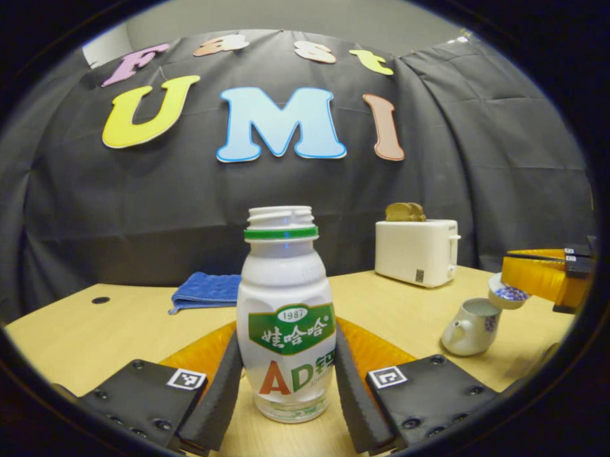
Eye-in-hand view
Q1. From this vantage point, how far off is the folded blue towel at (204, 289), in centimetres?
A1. The depth is 44.5 centimetres.

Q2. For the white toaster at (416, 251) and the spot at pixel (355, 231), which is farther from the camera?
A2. The spot at pixel (355, 231) is further away.

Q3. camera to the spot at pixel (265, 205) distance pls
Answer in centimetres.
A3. Looks like 52.9 centimetres.

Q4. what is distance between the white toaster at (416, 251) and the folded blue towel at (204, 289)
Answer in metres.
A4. Somewhere around 0.516 metres.

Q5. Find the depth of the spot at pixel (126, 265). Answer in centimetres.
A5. Roughly 45.2 centimetres.

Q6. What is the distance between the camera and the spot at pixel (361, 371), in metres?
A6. Its depth is about 0.078 metres.

